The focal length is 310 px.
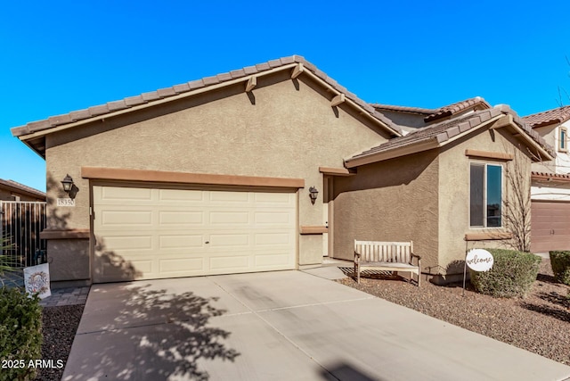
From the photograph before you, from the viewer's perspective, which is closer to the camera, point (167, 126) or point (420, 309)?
point (420, 309)

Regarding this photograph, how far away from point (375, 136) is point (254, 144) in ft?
15.2

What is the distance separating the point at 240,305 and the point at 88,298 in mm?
3253

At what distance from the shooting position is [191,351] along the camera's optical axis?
4.21 metres

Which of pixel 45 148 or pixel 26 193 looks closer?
pixel 45 148

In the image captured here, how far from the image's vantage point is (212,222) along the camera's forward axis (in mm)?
8898

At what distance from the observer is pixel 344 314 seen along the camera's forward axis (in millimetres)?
5793

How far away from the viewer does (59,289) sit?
24.0 ft

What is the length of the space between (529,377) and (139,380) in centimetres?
454

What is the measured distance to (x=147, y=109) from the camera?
26.6 ft

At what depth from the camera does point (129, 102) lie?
25.4 feet

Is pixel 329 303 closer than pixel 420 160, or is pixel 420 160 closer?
pixel 329 303

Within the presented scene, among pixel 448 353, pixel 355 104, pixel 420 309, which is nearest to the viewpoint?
pixel 448 353

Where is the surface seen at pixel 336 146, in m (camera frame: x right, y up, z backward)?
(1.72, 1.46, -10.45)

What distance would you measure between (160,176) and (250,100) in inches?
134

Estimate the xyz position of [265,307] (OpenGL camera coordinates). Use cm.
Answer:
(-38, -229, -612)

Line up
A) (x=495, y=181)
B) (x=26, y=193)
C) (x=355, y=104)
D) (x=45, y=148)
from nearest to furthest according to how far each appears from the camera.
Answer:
(x=45, y=148) < (x=495, y=181) < (x=355, y=104) < (x=26, y=193)

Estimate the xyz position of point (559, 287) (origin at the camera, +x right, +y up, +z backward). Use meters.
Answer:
(7.25, -2.56, -8.22)

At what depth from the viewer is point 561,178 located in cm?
1338

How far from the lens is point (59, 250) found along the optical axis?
735cm

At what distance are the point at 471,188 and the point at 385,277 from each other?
339 cm

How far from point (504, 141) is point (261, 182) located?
283 inches

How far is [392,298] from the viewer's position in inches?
272
